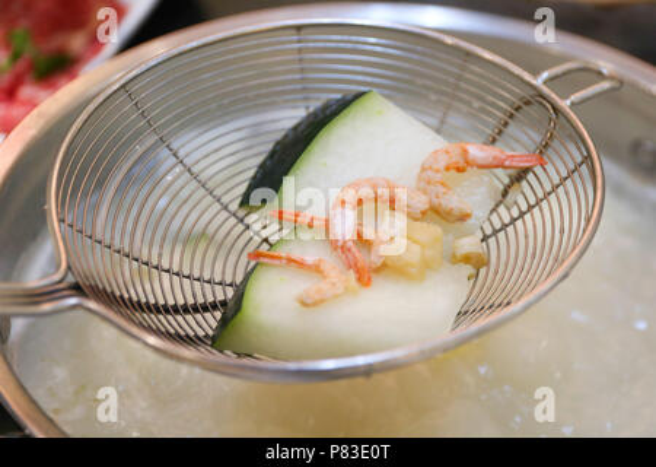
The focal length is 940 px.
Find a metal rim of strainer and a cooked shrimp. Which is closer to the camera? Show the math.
Metal rim of strainer: at (352, 361), depth ≈ 24.0 cm
Cooked shrimp: at (461, 165), depth ≈ 29.4 cm
Depths: 24.0 < 29.4
Closer: metal rim of strainer
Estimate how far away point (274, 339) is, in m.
0.27
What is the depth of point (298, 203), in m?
0.30
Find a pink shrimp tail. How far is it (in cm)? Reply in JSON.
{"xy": [522, 161], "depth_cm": 29.5}
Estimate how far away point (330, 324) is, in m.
0.27
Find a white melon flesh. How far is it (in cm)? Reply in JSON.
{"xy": [388, 291], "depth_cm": 27.6}
